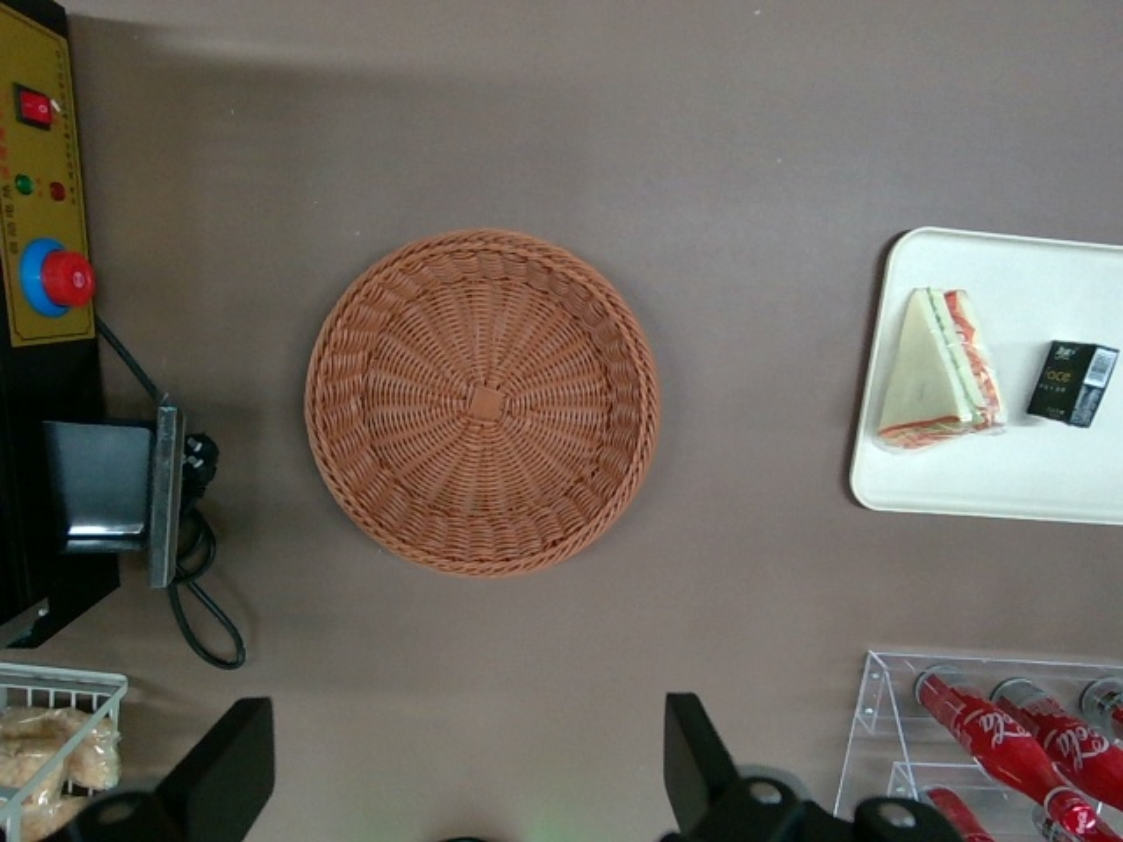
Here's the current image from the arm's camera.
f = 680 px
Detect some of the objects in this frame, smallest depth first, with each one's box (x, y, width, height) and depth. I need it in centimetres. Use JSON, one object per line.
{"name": "black yellow control box", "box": [0, 0, 118, 646], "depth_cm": 52.2}
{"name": "wrapped sandwich", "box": [877, 288, 128, 161], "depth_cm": 56.2}
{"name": "round wicker basket", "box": [305, 230, 355, 347], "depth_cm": 60.4}
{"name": "small black box", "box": [1026, 340, 93, 88], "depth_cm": 60.8}
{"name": "red soda bottle", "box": [916, 665, 181, 168], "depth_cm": 61.2}
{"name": "red soda bottle", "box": [991, 679, 132, 130], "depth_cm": 62.0}
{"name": "wrapped bread", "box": [0, 707, 121, 84], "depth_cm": 62.1}
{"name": "white tray", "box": [851, 228, 272, 296], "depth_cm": 63.0}
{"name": "white plastic basket", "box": [0, 663, 128, 179], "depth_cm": 64.3}
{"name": "clear plastic bin", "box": [835, 653, 288, 189], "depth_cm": 72.6}

